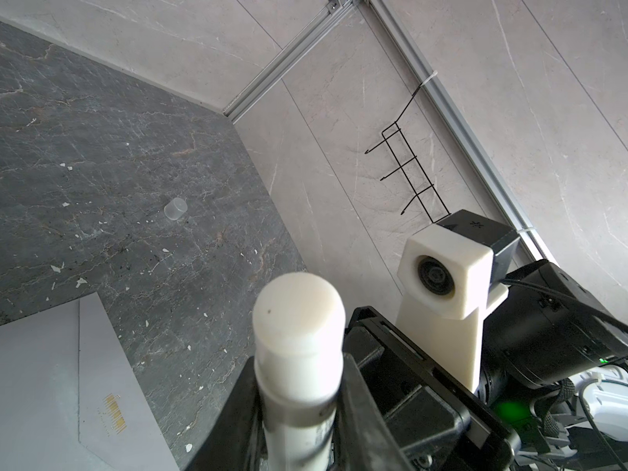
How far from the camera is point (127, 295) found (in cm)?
30.2

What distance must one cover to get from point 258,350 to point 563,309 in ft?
0.624

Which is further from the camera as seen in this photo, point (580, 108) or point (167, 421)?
point (580, 108)

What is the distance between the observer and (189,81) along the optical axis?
60.0cm

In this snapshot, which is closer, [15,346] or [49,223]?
[15,346]

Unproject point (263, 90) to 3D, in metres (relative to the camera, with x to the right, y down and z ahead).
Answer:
(-0.148, -0.399, 0.746)

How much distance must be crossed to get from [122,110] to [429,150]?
63.9 centimetres

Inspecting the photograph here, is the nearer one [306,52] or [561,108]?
[561,108]

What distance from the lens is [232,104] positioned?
2.482ft

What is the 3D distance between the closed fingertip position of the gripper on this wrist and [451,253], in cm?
7.8

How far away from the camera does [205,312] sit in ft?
1.261

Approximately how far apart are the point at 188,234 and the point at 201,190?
0.114 metres

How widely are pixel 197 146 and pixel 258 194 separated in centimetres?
18.5

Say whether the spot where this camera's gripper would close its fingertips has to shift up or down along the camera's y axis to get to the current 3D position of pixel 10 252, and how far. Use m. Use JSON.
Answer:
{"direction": "up", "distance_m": 0.031}

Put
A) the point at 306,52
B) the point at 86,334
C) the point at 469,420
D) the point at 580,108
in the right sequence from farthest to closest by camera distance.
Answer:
the point at 306,52
the point at 580,108
the point at 86,334
the point at 469,420

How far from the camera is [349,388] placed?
0.261ft

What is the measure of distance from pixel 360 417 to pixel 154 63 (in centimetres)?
67.7

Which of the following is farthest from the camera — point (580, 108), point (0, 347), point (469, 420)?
point (580, 108)

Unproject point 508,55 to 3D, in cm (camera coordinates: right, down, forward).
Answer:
(41.0, -35.7, 56.4)

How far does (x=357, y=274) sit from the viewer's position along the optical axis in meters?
0.743

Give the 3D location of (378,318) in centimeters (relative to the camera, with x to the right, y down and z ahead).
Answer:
(4.3, 5.2, 18.3)

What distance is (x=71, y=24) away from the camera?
378mm

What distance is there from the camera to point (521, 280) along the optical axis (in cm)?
18.5

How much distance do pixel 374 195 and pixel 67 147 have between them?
1.998ft

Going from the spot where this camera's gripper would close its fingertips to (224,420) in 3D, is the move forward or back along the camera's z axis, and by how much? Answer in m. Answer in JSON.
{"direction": "back", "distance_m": 0.026}

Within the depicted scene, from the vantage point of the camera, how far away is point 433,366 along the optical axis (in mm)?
150

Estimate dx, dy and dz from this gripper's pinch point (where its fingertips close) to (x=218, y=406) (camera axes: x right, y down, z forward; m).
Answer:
(-0.116, 0.156, 0.242)
